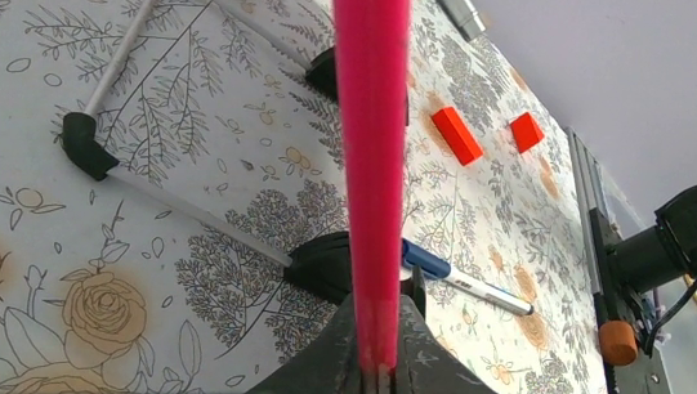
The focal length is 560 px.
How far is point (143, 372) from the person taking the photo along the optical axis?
0.179 metres

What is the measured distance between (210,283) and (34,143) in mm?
77

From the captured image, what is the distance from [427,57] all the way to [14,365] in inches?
18.03

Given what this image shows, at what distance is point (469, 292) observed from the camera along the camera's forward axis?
355 millimetres

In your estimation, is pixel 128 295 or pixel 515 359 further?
pixel 515 359

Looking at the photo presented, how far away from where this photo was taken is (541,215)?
0.539m

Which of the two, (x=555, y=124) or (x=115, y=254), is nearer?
(x=115, y=254)

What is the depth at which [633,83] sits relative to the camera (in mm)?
798

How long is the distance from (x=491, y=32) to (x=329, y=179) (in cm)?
58.0

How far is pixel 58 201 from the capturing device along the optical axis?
191 millimetres

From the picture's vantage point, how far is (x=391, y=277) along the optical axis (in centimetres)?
7.3

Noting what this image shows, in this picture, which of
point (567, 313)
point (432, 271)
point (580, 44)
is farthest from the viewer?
point (580, 44)

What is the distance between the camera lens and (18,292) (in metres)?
0.166

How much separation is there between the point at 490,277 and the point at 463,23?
394 mm

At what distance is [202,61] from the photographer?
287mm

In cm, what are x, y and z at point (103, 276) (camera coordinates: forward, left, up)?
(18.7, 8.1, -2.7)

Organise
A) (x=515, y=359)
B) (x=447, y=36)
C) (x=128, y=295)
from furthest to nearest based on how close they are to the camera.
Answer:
(x=447, y=36) > (x=515, y=359) > (x=128, y=295)

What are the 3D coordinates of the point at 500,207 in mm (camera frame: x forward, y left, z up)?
(474, -133, -10)

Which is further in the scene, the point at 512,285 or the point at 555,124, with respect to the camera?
the point at 555,124

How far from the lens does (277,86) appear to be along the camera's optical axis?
323 millimetres

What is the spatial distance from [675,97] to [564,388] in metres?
0.604

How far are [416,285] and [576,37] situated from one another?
25.19 inches

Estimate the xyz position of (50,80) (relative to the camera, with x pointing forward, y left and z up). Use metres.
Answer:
(0.216, 0.110, 0.043)
